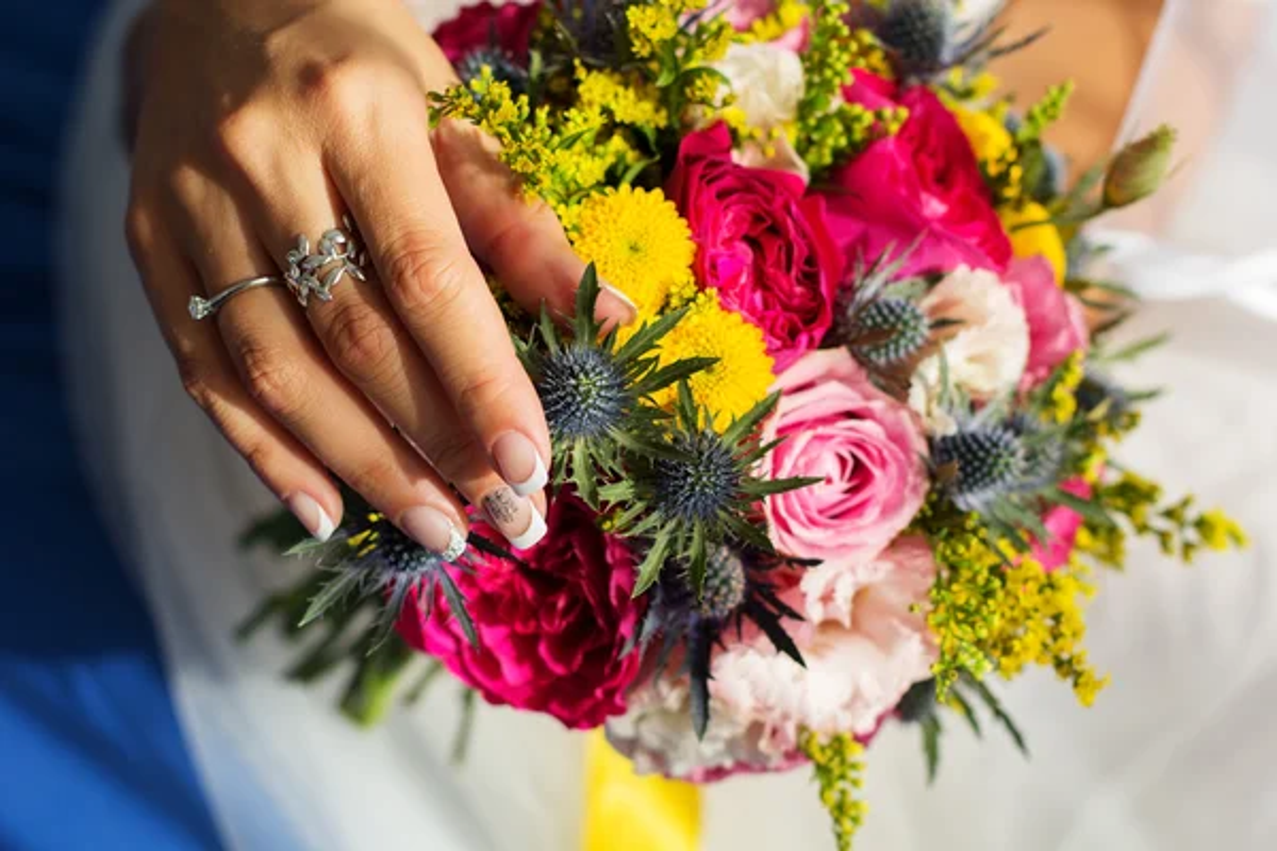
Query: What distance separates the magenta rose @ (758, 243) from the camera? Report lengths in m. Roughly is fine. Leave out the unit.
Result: 0.31
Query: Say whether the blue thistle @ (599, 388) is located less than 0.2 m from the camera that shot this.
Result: No.
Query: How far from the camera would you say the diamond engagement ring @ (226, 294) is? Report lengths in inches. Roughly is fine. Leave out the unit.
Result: 12
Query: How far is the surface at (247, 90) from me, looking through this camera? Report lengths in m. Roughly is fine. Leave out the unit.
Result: 0.32
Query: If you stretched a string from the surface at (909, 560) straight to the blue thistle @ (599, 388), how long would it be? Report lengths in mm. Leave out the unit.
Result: 83
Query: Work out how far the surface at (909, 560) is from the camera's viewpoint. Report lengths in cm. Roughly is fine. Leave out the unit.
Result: 32
